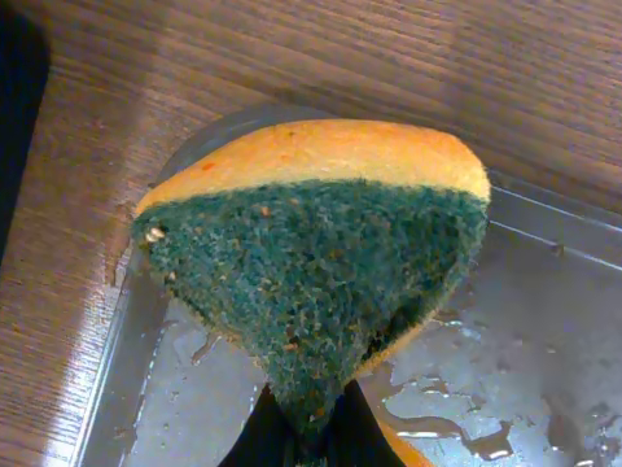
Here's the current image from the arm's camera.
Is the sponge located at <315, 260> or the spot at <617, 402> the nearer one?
The sponge located at <315, 260> is nearer the lens.
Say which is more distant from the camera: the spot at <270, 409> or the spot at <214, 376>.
The spot at <214, 376> is the farther one.
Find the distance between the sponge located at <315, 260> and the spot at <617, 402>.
About 15.3 centimetres, straight-line.
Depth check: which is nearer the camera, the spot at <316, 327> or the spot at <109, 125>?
The spot at <316, 327>.
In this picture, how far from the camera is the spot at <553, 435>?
Approximately 15.8 centimetres.
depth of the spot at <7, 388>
17.4 centimetres.
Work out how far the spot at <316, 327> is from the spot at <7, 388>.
The distance is about 16.9 centimetres.
